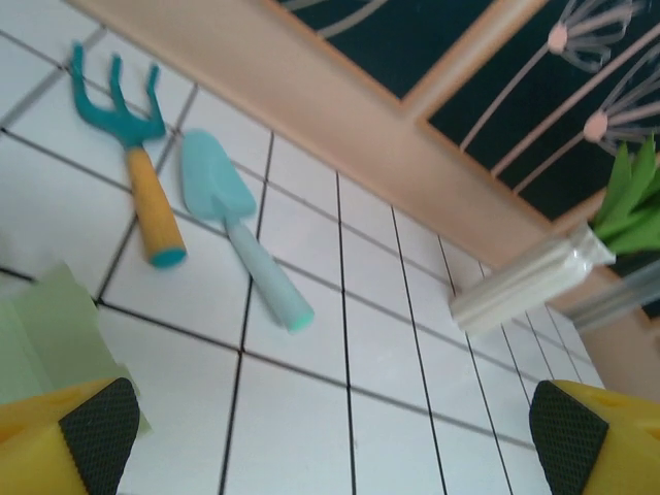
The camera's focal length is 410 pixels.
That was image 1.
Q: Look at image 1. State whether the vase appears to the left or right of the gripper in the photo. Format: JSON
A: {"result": "right"}
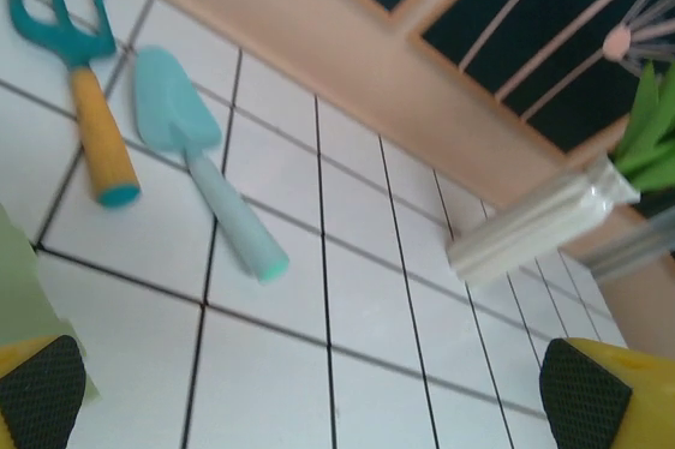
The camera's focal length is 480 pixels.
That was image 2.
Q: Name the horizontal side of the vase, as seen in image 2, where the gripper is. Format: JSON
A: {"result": "left"}
